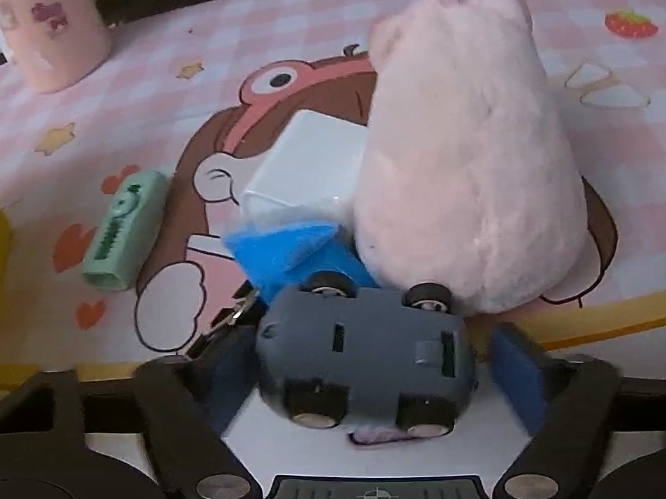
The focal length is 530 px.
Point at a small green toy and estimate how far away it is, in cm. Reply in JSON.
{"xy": [122, 243], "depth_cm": 22.2}
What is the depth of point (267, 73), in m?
0.332
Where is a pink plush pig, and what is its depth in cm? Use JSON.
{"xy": [469, 199], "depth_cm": 14.7}
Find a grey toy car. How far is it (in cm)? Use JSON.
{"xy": [341, 352], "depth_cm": 12.9}
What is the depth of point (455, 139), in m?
0.147
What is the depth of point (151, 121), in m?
0.316
